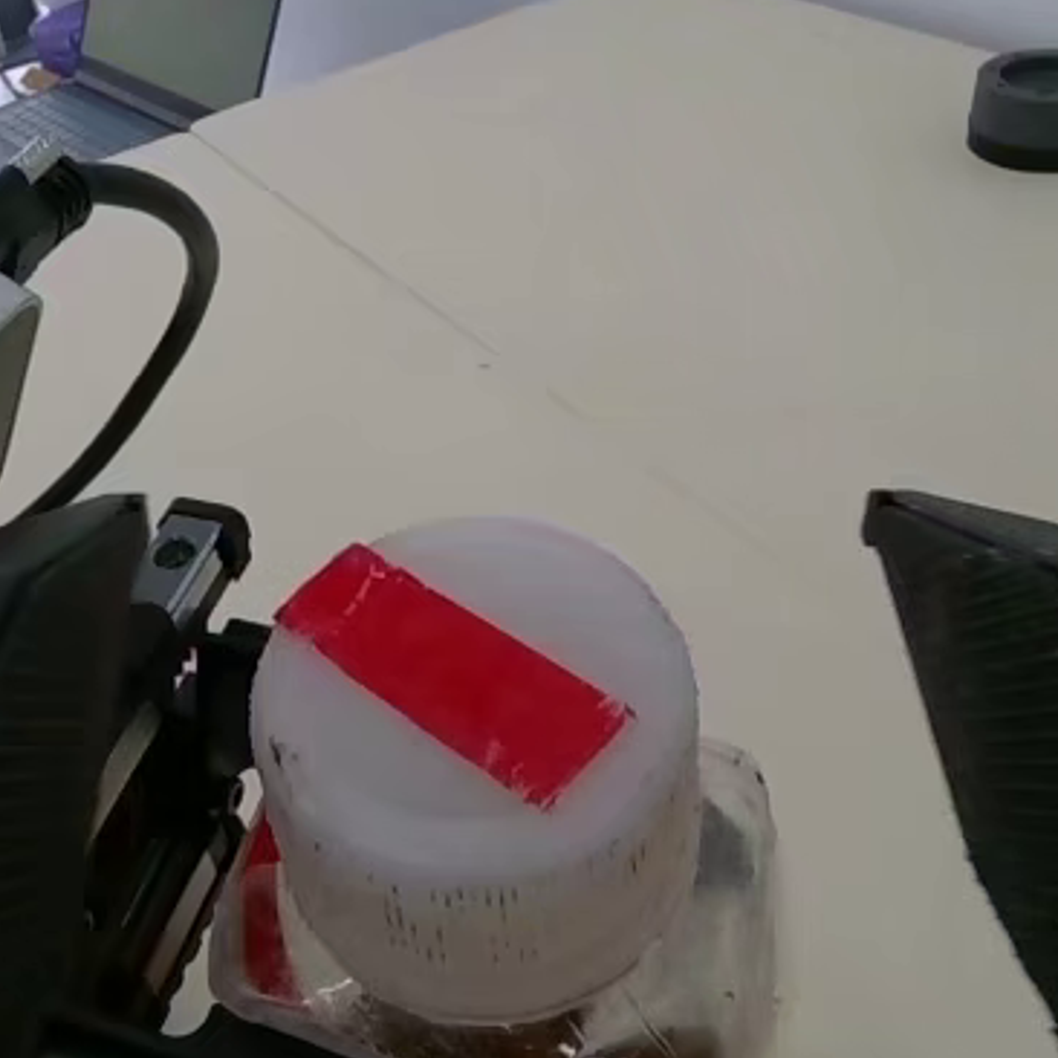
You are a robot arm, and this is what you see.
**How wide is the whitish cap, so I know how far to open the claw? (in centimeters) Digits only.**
3.8

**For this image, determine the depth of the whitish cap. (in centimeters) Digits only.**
9.6

